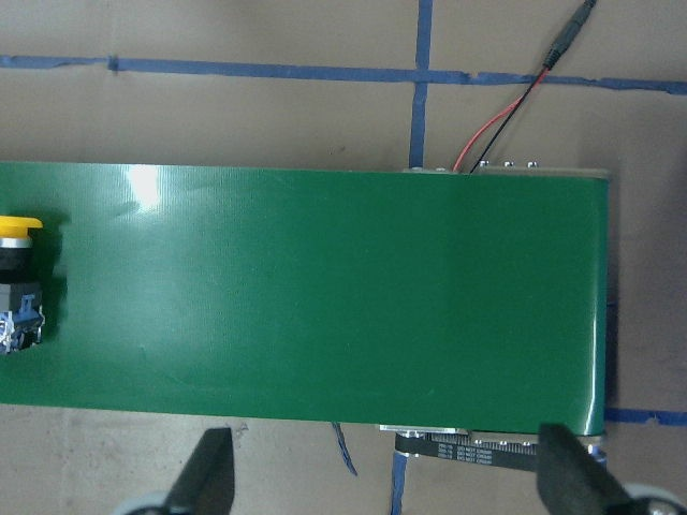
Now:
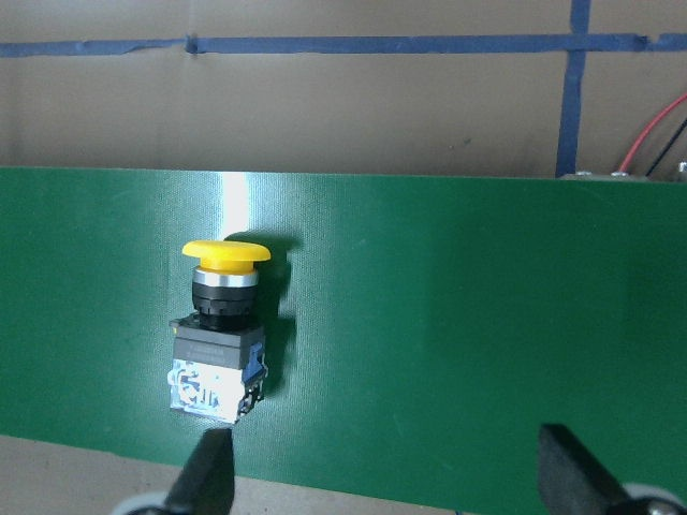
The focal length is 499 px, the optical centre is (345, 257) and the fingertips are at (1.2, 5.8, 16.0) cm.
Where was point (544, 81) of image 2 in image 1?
[398, 104]
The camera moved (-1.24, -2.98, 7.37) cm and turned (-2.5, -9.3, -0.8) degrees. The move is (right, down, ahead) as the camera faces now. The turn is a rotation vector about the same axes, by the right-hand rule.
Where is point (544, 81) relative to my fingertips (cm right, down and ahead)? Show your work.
Match in image 1: (398, 104)
Lens distortion: small
With the camera's turn undone = (398, 104) rotated by (2.5, 9.3, 0.8) degrees = (486, 76)
Parallax in x = 486 - 544 = -58 px
Pixels from centre = 486 - 345 = 141 px
Depth = (focal length · move right - pixels from centre · move ahead) / parallax = (499 · (-1.24) - 141 · 7.37) / (-58) = (-618.76 - 1039.17) / (-58) = -1657.93 / (-58) = 28.6 cm
Right of the camera = (x - centre x) · depth / focal length = (544 - 345) · 28.6 / 499 = 11.4 cm
Down from the camera = (y - centre y) · depth / focal length = (81 - 257) · 28.6 / 499 = -10.1 cm
From the fingertips = (right, down, depth) - fingertips = (11.4, -10.1, 28.6) - (1.2, 5.8, 16.0) = (10.2, -15.9, 12.6) cm
Between the fingers? no
